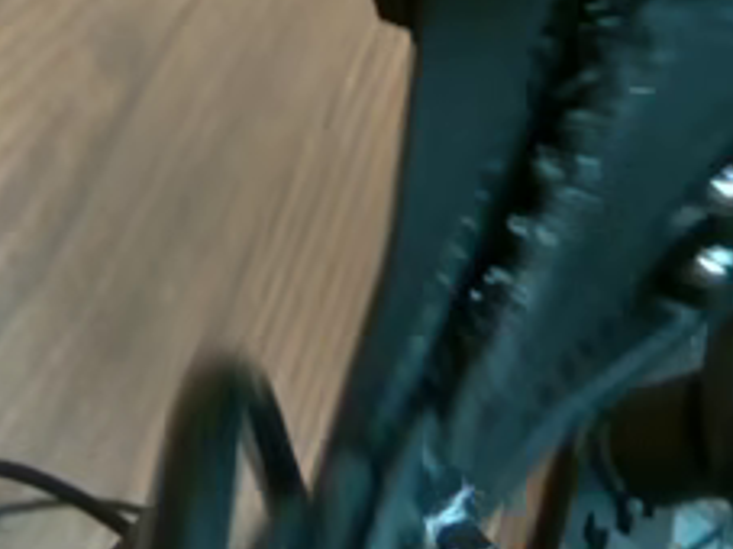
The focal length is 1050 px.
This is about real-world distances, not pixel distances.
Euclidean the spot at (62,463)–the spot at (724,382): 28.6 cm
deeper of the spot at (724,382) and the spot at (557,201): the spot at (724,382)
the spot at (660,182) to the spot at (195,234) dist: 38.8 cm
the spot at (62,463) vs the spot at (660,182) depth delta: 30.0 cm
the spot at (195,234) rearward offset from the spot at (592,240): 36.9 cm
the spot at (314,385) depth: 50.7 cm
